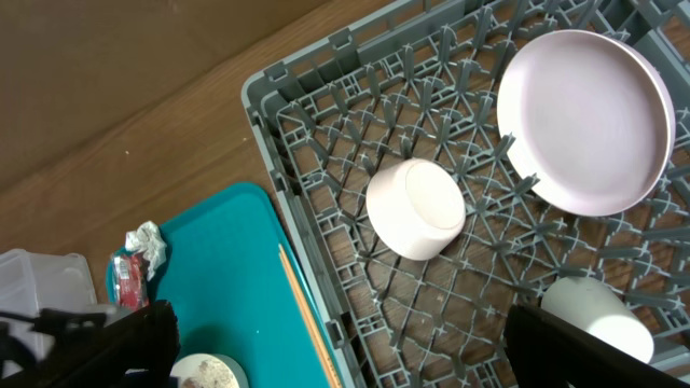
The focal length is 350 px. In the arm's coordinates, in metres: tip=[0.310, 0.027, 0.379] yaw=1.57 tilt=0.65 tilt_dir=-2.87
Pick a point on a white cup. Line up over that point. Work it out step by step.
White cup: at (415, 204)
Where the gripper would land: (401, 273)
Offset right in the image ≈ 0.021 m
Offset up in the image ≈ 0.074 m
Image right, in the arm's axes = (cos(yaw), sin(yaw)) = (cos(1.57), sin(1.57)) = (0.001, 1.000)
Image up, in the arm's axes = (-sin(yaw), cos(yaw)) = (-1.000, 0.001)
Move = offset right × image right + offset up × image up = 0.021 × (0.001, 1.000) + 0.074 × (-1.000, 0.001) = (-0.074, 0.021) m
Target = tip + move = (0.310, 0.027) + (-0.074, 0.021) = (0.236, 0.048) m
Distance to move = √((-0.074)² + 0.021²) = 0.077 m
Lined up already (within 0.02 m)? 0.077 ≥ 0.02, so no
